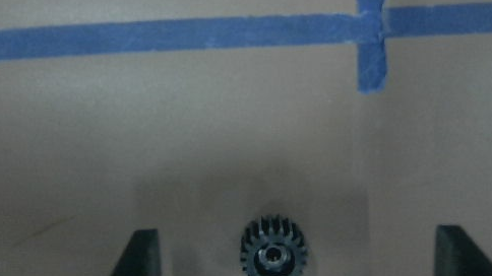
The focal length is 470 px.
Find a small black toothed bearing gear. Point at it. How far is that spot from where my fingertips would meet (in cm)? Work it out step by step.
Where the fingertips would meet: pixel (294, 239), depth ~ 16.0 cm
Small black toothed bearing gear: pixel (273, 251), depth ~ 15.6 cm
Forward = object depth - fingertip depth = 15.6 - 16.0 = -0.4 cm
Right of the fingertips ~ -0.7 cm
Down from the fingertips ~ 0.2 cm
Distance = sqrt(forward**2 + right**2 + down**2) = sqrt((-0.4)**2 + (-0.7)**2 + 0.2**2) = 0.8 cm
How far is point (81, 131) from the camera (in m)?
0.155
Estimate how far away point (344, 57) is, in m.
0.155
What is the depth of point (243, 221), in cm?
16.1
